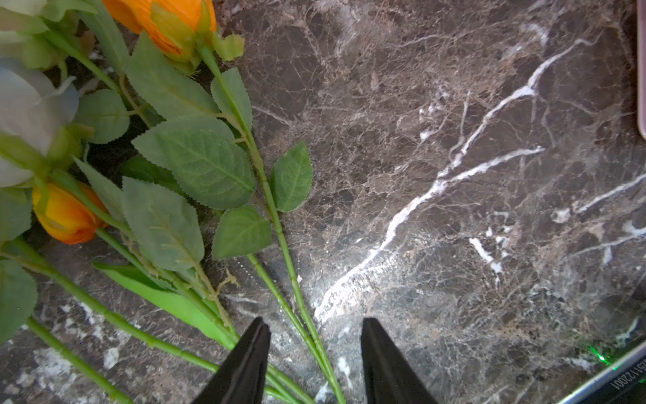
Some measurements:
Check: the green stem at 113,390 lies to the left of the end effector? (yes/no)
yes
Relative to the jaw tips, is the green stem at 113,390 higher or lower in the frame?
lower
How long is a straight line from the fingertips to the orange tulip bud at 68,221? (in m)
approx. 0.165 m
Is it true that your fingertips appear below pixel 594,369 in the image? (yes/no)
no
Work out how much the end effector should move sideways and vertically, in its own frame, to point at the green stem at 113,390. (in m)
0.157 m to the left, 0.114 m down
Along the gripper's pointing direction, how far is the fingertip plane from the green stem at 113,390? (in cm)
approx. 3.2 cm
